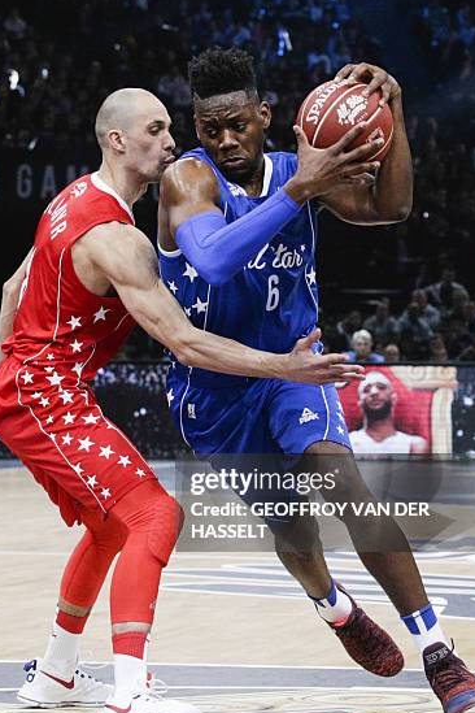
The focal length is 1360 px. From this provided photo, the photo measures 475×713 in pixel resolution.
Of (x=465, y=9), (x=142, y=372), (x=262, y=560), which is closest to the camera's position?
(x=262, y=560)

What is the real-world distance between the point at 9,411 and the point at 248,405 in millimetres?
755

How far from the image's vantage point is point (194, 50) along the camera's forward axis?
17.1 m

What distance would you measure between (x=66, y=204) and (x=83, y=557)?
1113mm

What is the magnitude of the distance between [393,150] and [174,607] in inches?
104

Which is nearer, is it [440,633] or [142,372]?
[440,633]

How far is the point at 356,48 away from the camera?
55.2ft

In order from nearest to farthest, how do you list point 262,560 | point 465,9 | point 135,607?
1. point 135,607
2. point 262,560
3. point 465,9

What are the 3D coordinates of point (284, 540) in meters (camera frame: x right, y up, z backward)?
(0.15, -0.58, -4.28)

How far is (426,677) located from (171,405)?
1.19 metres

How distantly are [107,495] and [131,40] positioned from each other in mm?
13663

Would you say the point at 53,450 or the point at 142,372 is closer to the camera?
the point at 53,450

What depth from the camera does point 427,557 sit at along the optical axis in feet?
24.8

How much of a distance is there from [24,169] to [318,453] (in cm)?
1177

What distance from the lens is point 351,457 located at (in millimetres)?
4040

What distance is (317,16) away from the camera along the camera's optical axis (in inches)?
678

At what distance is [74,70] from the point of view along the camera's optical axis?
55.2 ft

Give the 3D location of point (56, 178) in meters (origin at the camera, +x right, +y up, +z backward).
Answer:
(-2.03, 1.99, -15.23)

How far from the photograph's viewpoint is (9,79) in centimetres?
1630

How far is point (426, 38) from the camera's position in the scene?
670 inches

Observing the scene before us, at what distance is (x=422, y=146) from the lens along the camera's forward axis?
1593 cm

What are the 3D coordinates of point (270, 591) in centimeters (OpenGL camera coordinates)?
(16, -111, -643)

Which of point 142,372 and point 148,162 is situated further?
point 142,372
